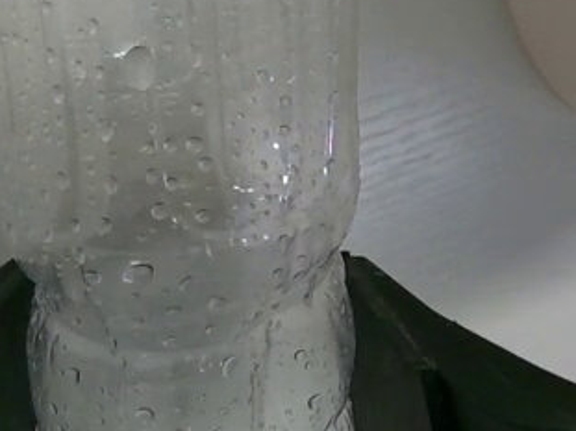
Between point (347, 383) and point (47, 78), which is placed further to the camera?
point (347, 383)

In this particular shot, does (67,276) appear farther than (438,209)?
No

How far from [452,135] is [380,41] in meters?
0.03

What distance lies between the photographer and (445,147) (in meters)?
0.19

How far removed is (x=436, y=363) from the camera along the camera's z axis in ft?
0.30

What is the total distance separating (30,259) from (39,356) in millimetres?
17

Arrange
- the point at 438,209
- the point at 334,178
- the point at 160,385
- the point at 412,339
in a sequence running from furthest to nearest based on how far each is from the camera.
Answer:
the point at 438,209
the point at 334,178
the point at 160,385
the point at 412,339

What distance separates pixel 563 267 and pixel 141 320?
5.76 inches

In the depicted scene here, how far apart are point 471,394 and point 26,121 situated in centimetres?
7.9

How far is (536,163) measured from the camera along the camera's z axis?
203 mm

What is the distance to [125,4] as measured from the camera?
10.6 cm

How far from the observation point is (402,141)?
0.599ft

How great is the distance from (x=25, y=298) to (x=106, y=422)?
0.03 m

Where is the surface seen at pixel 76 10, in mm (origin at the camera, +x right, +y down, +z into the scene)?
(-32, -31, 107)

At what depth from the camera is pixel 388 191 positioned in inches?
7.33

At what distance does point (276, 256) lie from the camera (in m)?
0.12

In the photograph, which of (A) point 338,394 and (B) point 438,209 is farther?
(B) point 438,209

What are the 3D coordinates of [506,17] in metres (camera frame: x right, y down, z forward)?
(0.054, -0.049, 0.182)

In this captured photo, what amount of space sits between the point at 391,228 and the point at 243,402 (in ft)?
0.25

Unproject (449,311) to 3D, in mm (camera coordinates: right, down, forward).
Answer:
(45, 27, 209)

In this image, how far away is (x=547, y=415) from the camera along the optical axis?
0.230 feet

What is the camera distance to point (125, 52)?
10.8 cm

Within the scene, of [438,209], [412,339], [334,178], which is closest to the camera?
[412,339]
